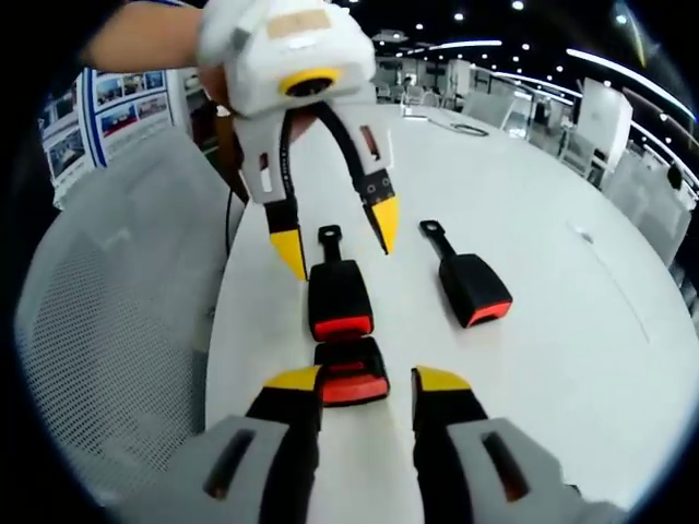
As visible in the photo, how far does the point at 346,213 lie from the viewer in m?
0.311

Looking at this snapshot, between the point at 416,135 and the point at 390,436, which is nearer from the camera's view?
the point at 390,436

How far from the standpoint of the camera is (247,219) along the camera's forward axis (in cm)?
31.6

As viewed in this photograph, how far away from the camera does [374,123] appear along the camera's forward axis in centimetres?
13.3

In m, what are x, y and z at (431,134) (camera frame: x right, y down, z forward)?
(0.250, -0.442, 0.651)

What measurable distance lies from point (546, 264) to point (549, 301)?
0.220 ft

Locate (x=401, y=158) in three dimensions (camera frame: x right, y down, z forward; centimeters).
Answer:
(9.8, -24.0, 46.6)

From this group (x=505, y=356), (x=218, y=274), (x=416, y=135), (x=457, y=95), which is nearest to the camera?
(x=505, y=356)

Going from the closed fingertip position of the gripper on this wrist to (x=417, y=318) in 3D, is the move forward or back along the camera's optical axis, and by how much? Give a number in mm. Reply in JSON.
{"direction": "forward", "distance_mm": 70}

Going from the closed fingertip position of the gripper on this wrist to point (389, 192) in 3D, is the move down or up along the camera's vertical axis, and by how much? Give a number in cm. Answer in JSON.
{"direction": "up", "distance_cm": 11.6}

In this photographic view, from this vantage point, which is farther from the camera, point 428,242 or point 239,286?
point 428,242

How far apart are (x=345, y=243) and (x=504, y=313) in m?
0.185

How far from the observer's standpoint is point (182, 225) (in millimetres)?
229

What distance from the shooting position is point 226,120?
0.774m

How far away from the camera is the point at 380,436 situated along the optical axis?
5.06 inches

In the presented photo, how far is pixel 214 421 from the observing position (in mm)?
127

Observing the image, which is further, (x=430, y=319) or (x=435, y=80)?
(x=435, y=80)

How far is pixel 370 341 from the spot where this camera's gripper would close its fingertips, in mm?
37

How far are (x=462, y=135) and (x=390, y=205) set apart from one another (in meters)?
0.766

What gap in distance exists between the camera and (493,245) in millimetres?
259

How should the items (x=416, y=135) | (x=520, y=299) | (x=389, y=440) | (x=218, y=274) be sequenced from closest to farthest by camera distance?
(x=389, y=440) < (x=520, y=299) < (x=218, y=274) < (x=416, y=135)

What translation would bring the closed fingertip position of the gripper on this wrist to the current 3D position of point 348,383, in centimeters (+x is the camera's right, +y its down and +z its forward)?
(-0.9, 1.1, 0.7)

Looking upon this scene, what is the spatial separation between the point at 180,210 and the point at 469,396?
33.9cm

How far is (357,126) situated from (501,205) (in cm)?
31.8

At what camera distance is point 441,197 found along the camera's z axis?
34.2cm

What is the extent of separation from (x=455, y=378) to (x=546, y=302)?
197mm

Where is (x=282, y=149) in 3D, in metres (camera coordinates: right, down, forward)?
(-0.050, -0.079, 0.133)
